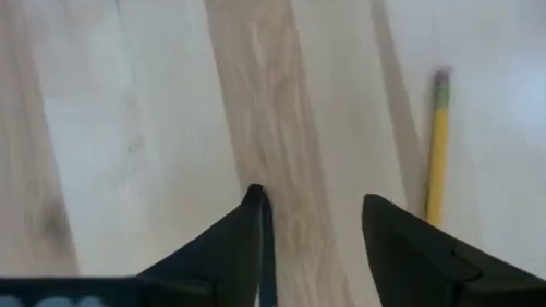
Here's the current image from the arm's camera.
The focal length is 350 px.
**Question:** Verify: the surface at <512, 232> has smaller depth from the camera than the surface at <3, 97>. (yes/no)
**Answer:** No.

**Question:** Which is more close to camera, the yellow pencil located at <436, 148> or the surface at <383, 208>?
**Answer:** surface at <383, 208>

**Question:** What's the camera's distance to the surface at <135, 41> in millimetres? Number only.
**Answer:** 181

